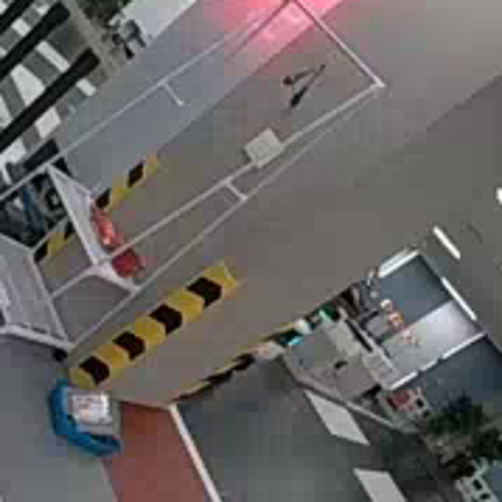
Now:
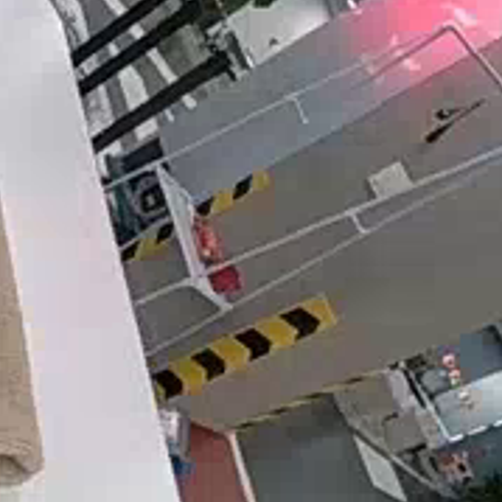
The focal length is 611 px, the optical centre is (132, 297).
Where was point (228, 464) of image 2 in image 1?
[172, 436]
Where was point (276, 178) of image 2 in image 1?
[165, 160]
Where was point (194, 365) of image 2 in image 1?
[116, 348]
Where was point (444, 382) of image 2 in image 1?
[389, 326]
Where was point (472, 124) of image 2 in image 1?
[328, 83]
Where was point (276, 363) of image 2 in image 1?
[190, 333]
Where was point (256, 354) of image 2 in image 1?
[170, 328]
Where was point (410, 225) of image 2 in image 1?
[286, 185]
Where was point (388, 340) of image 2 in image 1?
[293, 294]
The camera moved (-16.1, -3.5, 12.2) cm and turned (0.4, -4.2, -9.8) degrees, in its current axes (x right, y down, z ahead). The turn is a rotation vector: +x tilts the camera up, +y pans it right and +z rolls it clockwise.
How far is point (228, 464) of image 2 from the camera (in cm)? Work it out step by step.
Same point in image 1: (172, 436)
Lens distortion: small
Corrected for the turn = (172, 436) rotated by (-0.4, 4.2, 9.8) degrees = (192, 450)
Disparity in x = 192 − 228 = -36 px
Pixels from centre = 192 − 132 = 60 px
Depth = (focal length × move right − pixels from centre × move ahead) ÷ disparity = (611 × (-16.1) − 60 × 12.2) ÷ (-36) = (-9837.1 − 732) ÷ (-36) = -10569.1 ÷ (-36) = 293.6 cm
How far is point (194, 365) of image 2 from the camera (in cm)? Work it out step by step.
Same point in image 1: (116, 348)
Lens distortion: small
Corrected for the turn = (116, 348) rotated by (-0.4, 4.2, 9.8) degrees = (152, 353)
Disparity in x = 152 − 194 = -42 px
Pixels from centre = 152 − 132 = 20 px
Depth = (focal length × move right − pixels from centre × move ahead) ÷ disparity = (611 × (-16.1) − 20 × 12.2) ÷ (-42) = (-9837.1 − 244) ÷ (-42) = -10081.1 ÷ (-42) = 240.0 cm
